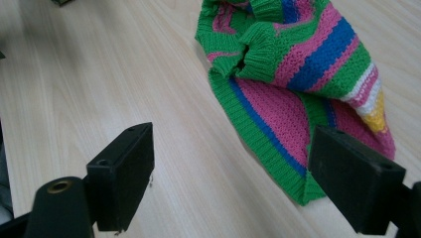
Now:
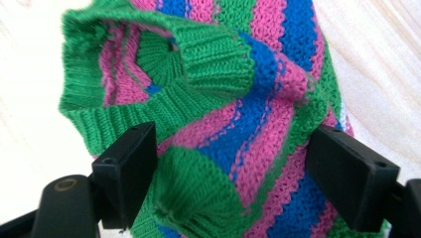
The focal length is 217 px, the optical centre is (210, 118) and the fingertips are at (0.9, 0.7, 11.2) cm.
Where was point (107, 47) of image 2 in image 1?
[217, 17]
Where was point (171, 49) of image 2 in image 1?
[246, 18]
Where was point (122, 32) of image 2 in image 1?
[224, 11]
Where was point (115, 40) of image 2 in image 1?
[220, 15]
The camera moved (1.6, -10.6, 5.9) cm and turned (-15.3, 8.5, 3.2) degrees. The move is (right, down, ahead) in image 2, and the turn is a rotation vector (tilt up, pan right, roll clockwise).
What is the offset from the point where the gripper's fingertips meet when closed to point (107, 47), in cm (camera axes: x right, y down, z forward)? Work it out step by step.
In image 1: (217, 17)
Lens distortion: small
Corrected for the turn = (217, 17) rotated by (15.3, -8.5, -3.2) degrees = (174, -67)
Shift in y = -67 − 47 = -114 px
Pixels from centre = -67 − 118 = -185 px
Depth = (focal length × move down − pixels from centre × move ahead) / shift = (217 × (-10.6) − (-185) × 5.9) / (-114) = (-2300.2 − (-1091.5)) / (-114) = -1208.7 / (-114) = 10.6 cm
Right of the camera = (x − centre x) × depth / focal length = (107 − 210) × 10.6 / 217 = -5.0 cm
Down from the camera = (y − centre y) × depth / focal length = (47 − 118) × 10.6 / 217 = -3.5 cm
From the fingertips = (right, down, depth) − fingertips = (-5.0, -3.5, 10.6) − (0.9, 0.7, 11.2) = (-5.9, -4.2, -0.6) cm
Is that point where the fingertips would close? no
